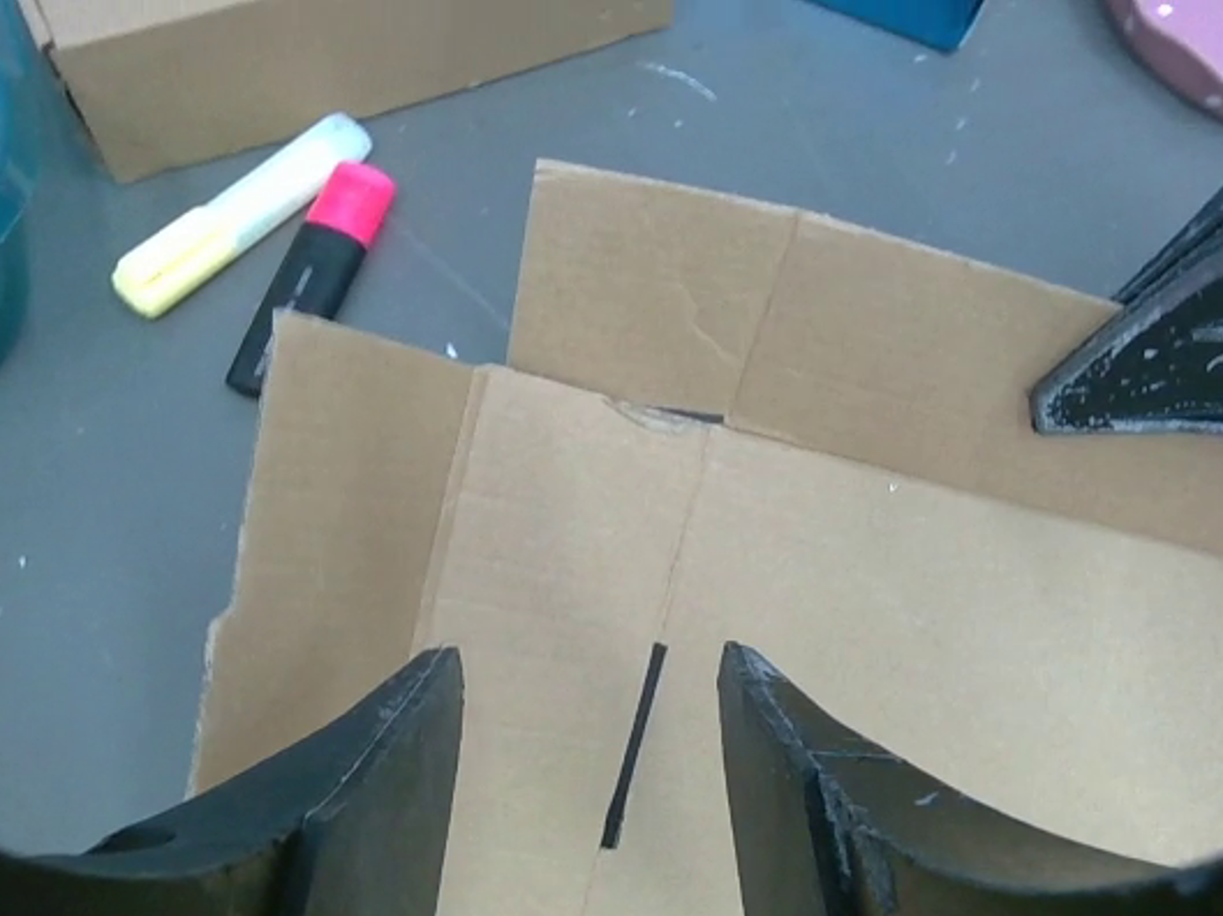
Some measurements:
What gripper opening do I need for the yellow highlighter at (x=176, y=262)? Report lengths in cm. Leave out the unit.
2.3
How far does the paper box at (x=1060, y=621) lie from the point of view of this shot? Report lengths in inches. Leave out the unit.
9.3
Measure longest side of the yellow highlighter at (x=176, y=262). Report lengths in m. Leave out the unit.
0.118
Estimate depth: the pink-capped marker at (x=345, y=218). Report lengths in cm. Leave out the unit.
34.9
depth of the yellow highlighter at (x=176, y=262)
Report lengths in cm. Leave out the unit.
33.7
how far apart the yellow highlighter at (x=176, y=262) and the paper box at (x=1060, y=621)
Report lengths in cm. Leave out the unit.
32.1
